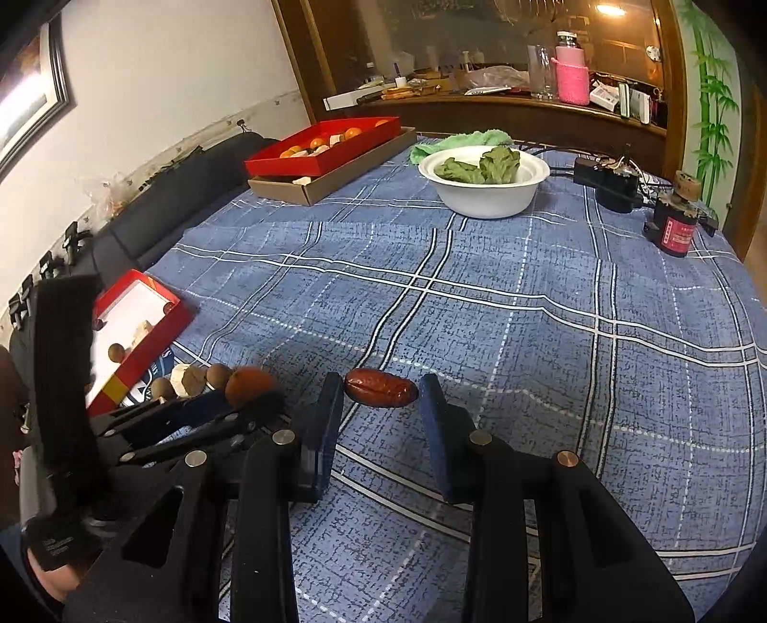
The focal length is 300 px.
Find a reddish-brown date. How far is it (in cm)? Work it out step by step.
Position in the image: (368, 386)
Edge pixels: (375, 406), (386, 372)
Apparent size = sqrt((386 - 375)**2 + (406 - 372)**2) = 36 px
Physical size ~ 1.5 cm
Distance = focal length * physical size / apparent size = 300 * 1.5 / 36 = 12.5 cm
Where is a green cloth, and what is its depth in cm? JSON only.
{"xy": [493, 137], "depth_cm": 43.7}
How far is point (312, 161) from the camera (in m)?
0.408
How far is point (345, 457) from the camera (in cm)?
15.4
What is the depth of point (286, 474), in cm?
6.7
